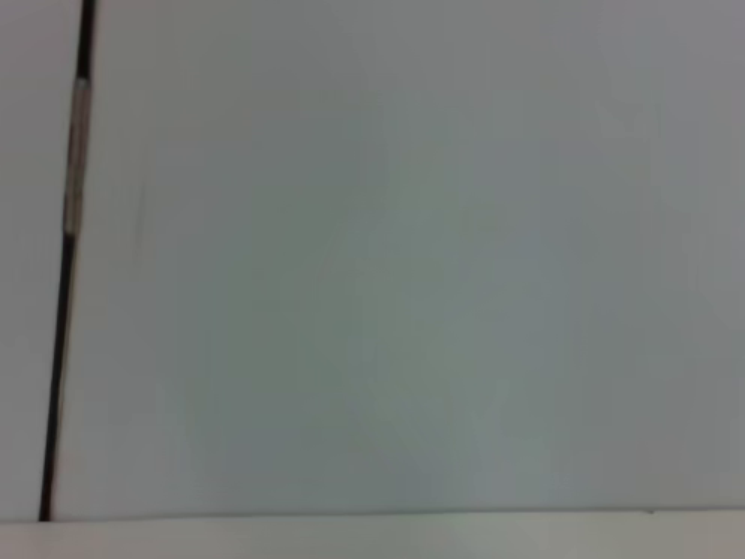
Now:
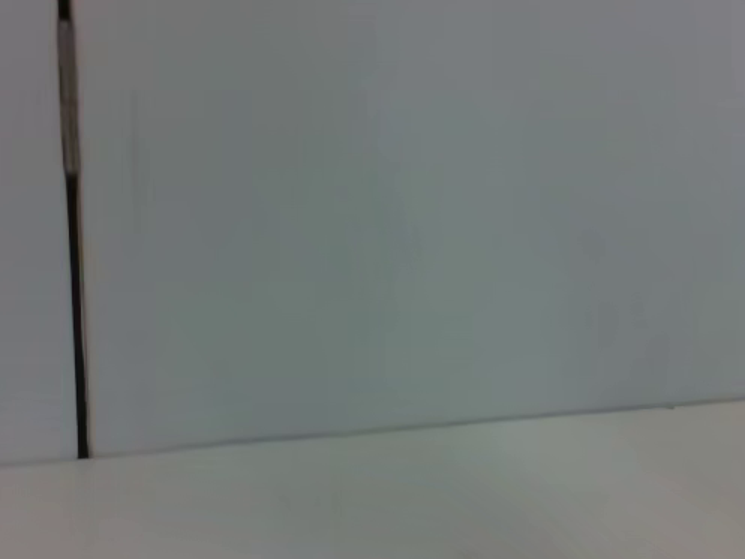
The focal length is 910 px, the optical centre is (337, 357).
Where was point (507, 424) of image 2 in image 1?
[488, 520]
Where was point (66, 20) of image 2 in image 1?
[85, 78]
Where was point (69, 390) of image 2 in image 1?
[38, 450]
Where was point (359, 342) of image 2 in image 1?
[348, 425]
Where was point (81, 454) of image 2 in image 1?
[42, 517]
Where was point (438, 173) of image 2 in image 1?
[452, 267]
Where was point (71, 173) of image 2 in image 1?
[69, 232]
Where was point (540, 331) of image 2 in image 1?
[532, 429]
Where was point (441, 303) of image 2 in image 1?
[437, 394]
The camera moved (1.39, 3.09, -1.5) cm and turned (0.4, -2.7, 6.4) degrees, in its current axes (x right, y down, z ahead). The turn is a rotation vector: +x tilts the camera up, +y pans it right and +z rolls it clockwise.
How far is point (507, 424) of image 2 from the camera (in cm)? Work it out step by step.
Same point in image 1: (488, 520)
Lens distortion: small
With the camera's turn undone = (488, 520) rotated by (-0.4, 2.7, -6.4) degrees = (550, 508)
Disparity in y = 508 - 424 = 84 px
Pixels from centre = 508 - 357 = 151 px
Depth = (focal length * move down - pixels from centre * move ahead) / disparity = (910 * 3.09 - 151 * (-1.5)) / 84 = (2811.9 - (-226.5)) / 84 = 3038.4 / 84 = 36.2 cm
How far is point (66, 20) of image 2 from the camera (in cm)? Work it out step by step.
Same point in image 1: (85, 78)
Lens distortion: small
With the camera's turn undone = (85, 78) rotated by (-0.4, 2.7, -6.4) degrees = (102, 115)
Disparity in y = 115 - 20 = 95 px
Pixels from centre = 115 - 357 = -242 px
Depth = (focal length * move down - pixels from centre * move ahead) / disparity = (910 * 3.09 - (-242) * (-1.5)) / 95 = (2811.9 - 363) / 95 = 2448.9 / 95 = 25.8 cm
